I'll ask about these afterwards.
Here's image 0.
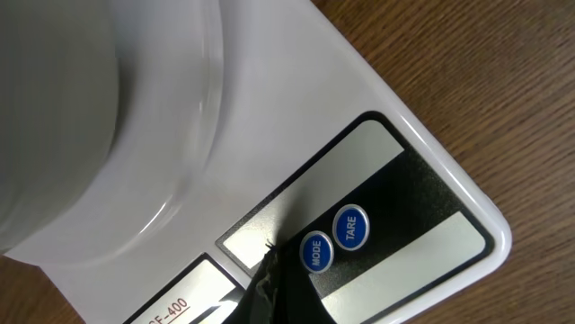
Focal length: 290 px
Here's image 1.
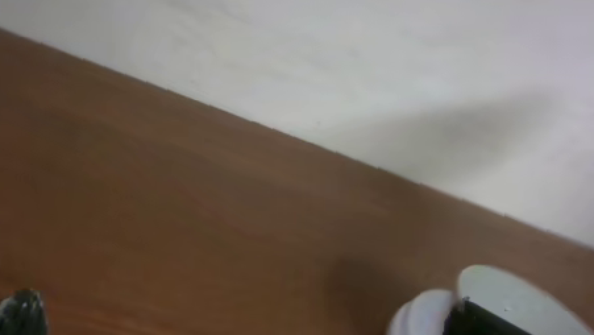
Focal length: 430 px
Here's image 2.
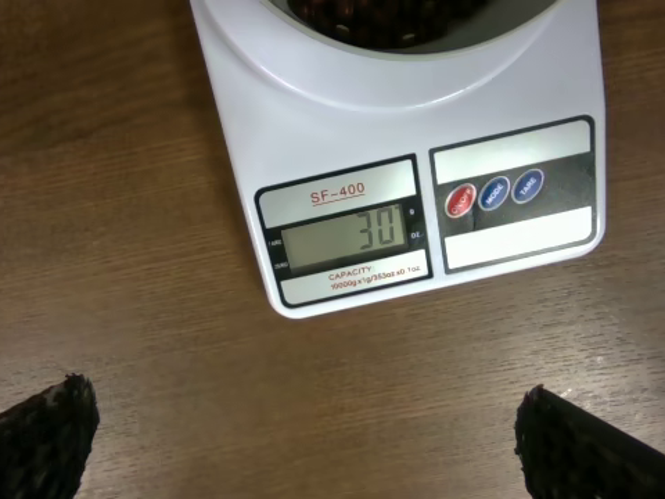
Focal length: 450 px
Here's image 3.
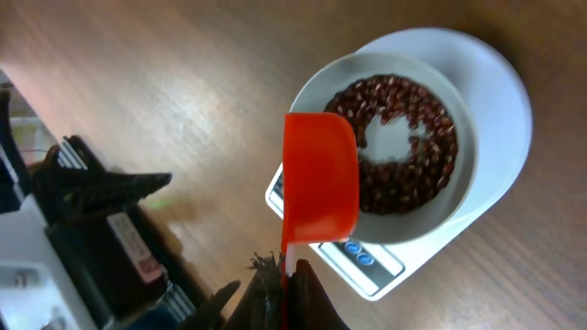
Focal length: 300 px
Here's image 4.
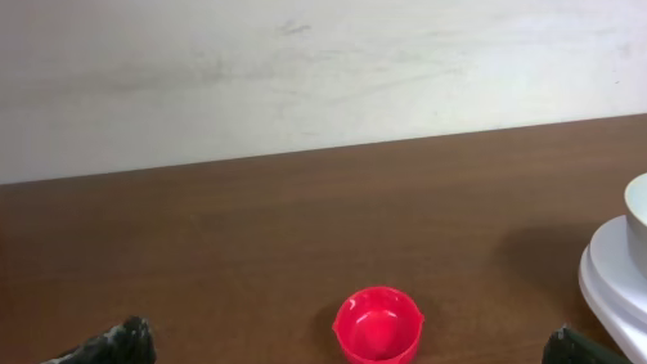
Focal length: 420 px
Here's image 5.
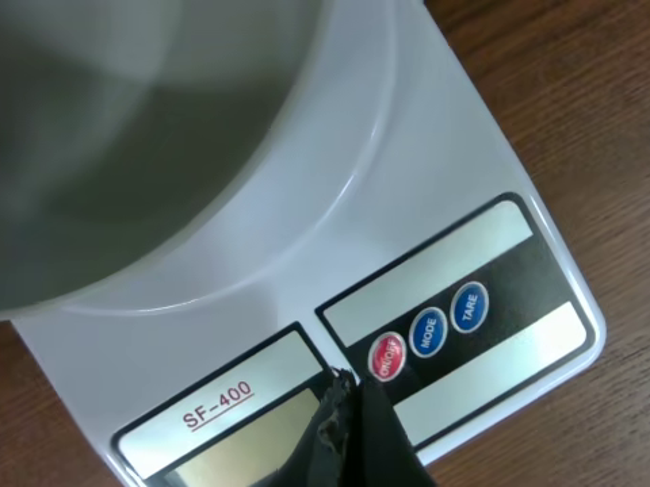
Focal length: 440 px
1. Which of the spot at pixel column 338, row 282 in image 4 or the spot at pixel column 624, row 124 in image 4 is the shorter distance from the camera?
The spot at pixel column 338, row 282 in image 4 is in front.
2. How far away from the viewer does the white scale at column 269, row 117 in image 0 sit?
The depth is 85 mm.
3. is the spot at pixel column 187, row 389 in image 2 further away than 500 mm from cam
No.
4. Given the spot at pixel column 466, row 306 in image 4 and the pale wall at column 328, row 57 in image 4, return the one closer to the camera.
Pretty sure it's the spot at pixel column 466, row 306 in image 4.
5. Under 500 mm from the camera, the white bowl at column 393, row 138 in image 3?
Yes.
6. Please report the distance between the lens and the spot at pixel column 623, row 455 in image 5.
Around 142 mm.
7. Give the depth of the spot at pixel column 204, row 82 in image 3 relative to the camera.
It's roughly 360 mm from the lens.
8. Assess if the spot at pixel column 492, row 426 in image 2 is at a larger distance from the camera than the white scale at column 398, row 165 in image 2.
Yes.
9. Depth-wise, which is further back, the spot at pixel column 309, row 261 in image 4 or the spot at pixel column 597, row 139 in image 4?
The spot at pixel column 597, row 139 in image 4.
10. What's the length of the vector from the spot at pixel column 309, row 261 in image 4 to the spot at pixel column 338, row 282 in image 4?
About 44 mm.
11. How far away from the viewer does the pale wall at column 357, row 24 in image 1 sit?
I'd say 579 mm.
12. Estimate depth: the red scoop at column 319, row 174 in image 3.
110 mm, roughly.
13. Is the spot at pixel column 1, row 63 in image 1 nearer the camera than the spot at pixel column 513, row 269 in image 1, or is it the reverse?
It looks like the spot at pixel column 1, row 63 in image 1 is nearer.
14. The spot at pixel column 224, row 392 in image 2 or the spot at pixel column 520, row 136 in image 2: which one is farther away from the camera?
That would be the spot at pixel column 224, row 392 in image 2.
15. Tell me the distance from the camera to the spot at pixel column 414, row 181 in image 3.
Depth: 206 mm.
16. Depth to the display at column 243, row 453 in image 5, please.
Estimated at 136 mm.
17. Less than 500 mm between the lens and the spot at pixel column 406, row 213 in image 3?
Yes.
